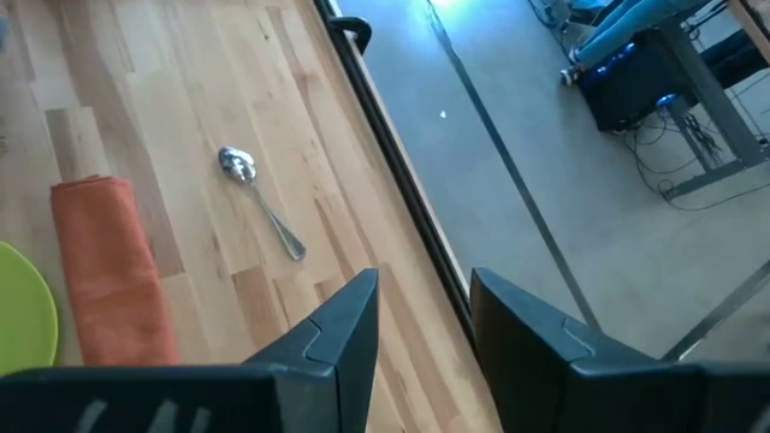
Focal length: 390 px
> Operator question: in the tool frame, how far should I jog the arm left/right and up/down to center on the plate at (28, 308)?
left by 356 mm; down by 155 mm
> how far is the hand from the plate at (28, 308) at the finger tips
approx. 445 mm
